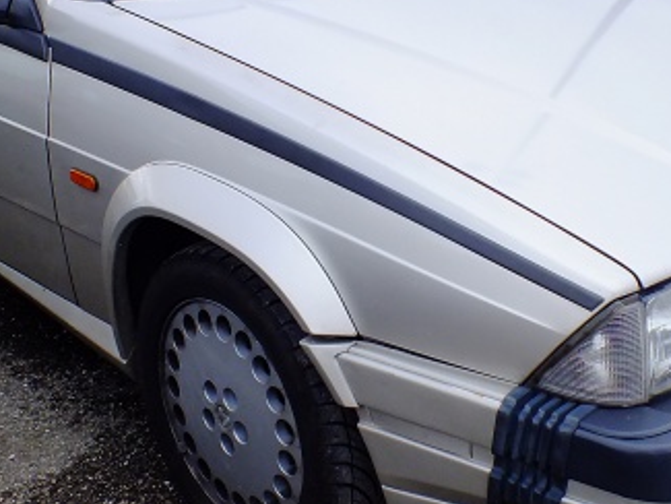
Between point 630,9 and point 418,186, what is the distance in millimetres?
1122

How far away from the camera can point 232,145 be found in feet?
6.33

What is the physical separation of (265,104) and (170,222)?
0.37m

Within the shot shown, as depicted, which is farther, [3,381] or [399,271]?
[3,381]

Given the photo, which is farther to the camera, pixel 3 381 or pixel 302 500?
pixel 3 381

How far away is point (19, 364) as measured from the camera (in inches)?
124

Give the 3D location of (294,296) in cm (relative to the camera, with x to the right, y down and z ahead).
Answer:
(-7, 8, 180)

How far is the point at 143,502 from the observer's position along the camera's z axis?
2.50 metres

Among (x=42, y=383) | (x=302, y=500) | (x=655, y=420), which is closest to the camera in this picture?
(x=655, y=420)

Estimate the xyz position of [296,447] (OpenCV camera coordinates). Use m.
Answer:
(-0.07, 0.37, 2.00)

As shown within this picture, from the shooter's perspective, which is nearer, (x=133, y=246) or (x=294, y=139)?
(x=294, y=139)

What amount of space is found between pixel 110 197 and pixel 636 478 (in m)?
1.23

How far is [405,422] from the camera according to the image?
1.74m

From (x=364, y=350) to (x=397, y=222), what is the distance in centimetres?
23

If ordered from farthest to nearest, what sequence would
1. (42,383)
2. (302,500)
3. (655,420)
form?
(42,383), (302,500), (655,420)

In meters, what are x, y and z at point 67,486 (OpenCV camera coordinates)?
(-0.65, 0.57, 2.57)

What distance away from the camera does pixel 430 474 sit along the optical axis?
69.2 inches

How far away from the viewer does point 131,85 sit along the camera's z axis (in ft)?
6.96

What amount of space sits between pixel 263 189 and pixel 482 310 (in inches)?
19.7

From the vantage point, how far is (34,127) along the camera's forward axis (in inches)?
94.3

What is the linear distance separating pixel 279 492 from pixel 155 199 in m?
0.63

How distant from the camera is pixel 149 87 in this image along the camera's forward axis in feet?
6.85
